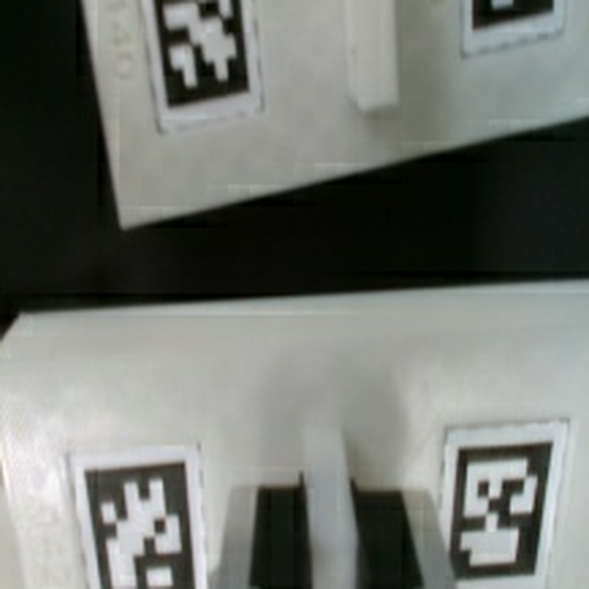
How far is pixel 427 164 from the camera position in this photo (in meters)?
0.115

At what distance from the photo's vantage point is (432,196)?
0.383 ft

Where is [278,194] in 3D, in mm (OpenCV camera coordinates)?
(-4, -15, 114)

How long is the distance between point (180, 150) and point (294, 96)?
0.030 m

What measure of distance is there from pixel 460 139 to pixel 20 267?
11.8 cm

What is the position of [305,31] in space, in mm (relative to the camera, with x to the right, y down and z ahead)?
(3, -37, 106)

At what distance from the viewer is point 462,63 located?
110mm

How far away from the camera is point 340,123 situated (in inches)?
4.38

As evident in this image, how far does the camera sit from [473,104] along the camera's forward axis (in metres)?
0.112

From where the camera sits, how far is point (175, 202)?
11.3 cm

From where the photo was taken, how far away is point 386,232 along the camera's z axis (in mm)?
118

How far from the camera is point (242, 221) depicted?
115 mm

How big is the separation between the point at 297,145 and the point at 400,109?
0.027 metres

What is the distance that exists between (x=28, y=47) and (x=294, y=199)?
68 mm

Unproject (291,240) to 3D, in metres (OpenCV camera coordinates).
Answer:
(-0.001, -0.008, 0.117)

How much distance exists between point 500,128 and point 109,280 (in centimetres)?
10.7

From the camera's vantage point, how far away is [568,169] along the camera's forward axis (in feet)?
0.385

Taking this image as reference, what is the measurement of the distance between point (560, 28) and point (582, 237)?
35 millimetres
